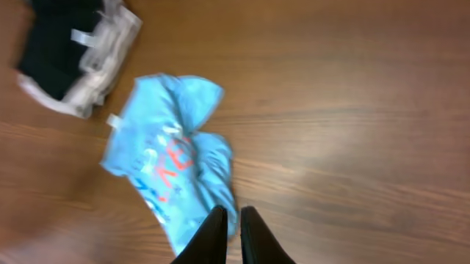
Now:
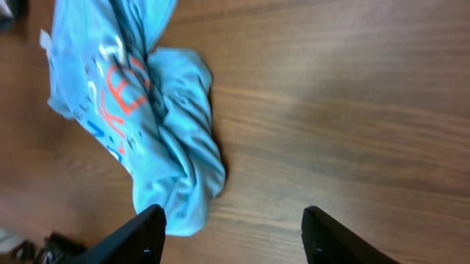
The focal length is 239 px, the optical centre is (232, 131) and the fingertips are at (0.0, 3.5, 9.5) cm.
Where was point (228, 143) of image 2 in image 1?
[239, 197]
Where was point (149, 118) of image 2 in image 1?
[193, 174]
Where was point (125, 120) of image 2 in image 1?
[177, 173]
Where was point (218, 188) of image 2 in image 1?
[232, 228]
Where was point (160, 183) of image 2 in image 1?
[194, 221]
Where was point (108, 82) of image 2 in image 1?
[168, 150]
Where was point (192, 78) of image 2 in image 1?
[220, 151]
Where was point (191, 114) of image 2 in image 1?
[218, 174]
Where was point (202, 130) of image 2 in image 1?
[225, 185]
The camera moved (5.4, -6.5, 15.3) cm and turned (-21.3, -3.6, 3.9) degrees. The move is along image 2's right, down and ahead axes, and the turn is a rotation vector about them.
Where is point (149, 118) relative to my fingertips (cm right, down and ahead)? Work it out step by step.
Same point in image 1: (193, 174)
Lens distortion: small
Corrected for the turn = (193, 174) rotated by (21.3, 3.6, -3.9) degrees = (208, 86)
Disparity in x = 208 − 149 = 59 px
Pixels from centre = 208 − 232 = -24 px
Depth = (focal length × move right − pixels from centre × move ahead) ÷ disparity = (239 × 5.4 − (-24) × 15.3) ÷ 59 = (1290.6 − (-367.2)) ÷ 59 = 1657.8 ÷ 59 = 28.1 cm
Right of the camera = (x − centre x) × depth ÷ focal length = (149 − 232) × 28.1 ÷ 239 = -9.8 cm
Down from the camera = (y − centre y) × depth ÷ focal length = (118 − 131) × 28.1 ÷ 239 = -1.5 cm
From the fingertips = (right, down, depth) − fingertips = (-9.8, -1.5, 28.1) − (0.0, 3.5, 9.5) = (-9.8, -5.0, 18.6) cm
If I closed now, would that point be between the fingertips? no
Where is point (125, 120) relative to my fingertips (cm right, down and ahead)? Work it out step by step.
Same point in image 1: (177, 173)
Lens distortion: small
Corrected for the turn = (177, 173) rotated by (21.3, 3.6, -3.9) degrees = (193, 86)
Disparity in x = 193 − 125 = 68 px
Pixels from centre = 193 − 232 = -39 px
Depth = (focal length × move right − pixels from centre × move ahead) ÷ disparity = (239 × 5.4 − (-39) × 15.3) ÷ 68 = (1290.6 − (-596.7)) ÷ 68 = 1887.3 ÷ 68 = 27.8 cm
Right of the camera ≈ -12.6 cm
Down from the camera ≈ -1.2 cm
From the fingertips = (right, down, depth) − fingertips = (-12.6, -1.2, 27.8) − (0.0, 3.5, 9.5) = (-12.6, -4.7, 18.3) cm
If I closed now, would that point be between the fingertips? no
